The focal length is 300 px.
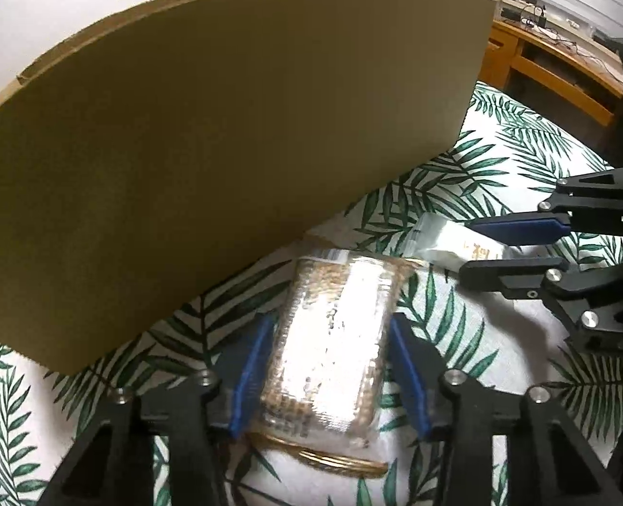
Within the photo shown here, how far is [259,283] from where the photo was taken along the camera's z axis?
146 millimetres

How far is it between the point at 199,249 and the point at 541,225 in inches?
6.51

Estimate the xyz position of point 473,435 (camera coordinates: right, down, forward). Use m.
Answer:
(0.037, 0.044, 0.052)

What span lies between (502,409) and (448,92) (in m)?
0.163

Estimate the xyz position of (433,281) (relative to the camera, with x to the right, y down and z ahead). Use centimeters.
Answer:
(6.2, 1.5, 14.2)

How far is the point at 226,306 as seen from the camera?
0.139 metres

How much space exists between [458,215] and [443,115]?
64 mm

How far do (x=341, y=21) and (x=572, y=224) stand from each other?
6.15 inches

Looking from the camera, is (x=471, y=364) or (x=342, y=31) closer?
(x=342, y=31)

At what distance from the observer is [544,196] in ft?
0.568

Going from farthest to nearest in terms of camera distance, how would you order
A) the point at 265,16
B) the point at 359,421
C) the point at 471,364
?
1. the point at 471,364
2. the point at 359,421
3. the point at 265,16

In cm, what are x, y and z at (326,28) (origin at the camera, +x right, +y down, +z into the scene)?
(0.3, -7.0, 7.3)

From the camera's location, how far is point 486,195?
0.174 metres

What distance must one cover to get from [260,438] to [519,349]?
129 millimetres

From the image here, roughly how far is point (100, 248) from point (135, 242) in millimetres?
14

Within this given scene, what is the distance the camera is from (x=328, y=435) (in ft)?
0.299

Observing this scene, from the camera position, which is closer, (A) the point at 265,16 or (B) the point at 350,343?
(A) the point at 265,16

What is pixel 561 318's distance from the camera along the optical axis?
3.43 inches

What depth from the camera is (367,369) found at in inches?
3.98

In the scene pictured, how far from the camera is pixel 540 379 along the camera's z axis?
10.6cm

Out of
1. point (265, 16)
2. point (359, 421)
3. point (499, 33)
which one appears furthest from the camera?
point (499, 33)

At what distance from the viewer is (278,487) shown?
0.303 ft

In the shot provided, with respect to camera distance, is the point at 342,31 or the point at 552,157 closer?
the point at 342,31
